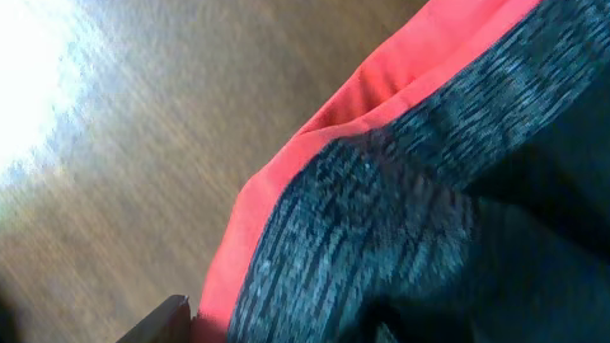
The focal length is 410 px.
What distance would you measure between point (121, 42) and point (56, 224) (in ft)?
0.329

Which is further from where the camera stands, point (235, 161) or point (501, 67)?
point (235, 161)

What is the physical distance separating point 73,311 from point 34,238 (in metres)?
0.044

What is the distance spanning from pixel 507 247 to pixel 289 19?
136 mm

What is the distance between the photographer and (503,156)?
0.539ft

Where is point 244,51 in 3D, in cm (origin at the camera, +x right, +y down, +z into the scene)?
(-2.9, -5.7, 19.2)

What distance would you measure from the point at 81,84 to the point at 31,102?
3.0 cm

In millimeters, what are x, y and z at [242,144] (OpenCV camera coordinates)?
(-30, -13, 196)

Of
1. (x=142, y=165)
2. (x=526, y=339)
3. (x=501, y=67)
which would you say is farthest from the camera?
(x=142, y=165)

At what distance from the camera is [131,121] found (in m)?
0.199

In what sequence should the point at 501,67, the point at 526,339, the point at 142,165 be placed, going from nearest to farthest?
the point at 501,67, the point at 526,339, the point at 142,165

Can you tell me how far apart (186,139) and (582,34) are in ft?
0.551

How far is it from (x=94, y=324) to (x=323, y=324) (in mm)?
181

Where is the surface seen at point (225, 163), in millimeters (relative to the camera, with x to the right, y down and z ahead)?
(-39, -4, 197)

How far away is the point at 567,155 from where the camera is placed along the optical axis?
17.0 cm

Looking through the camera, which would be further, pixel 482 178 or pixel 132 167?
pixel 132 167

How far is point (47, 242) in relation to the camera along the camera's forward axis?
0.682 ft

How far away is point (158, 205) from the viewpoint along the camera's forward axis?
201 millimetres

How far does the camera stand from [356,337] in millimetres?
83

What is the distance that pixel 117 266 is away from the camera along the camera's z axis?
20.6cm

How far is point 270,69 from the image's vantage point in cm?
19.2

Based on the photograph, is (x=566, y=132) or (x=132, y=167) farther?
(x=132, y=167)

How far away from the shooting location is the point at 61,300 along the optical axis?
21.0 cm
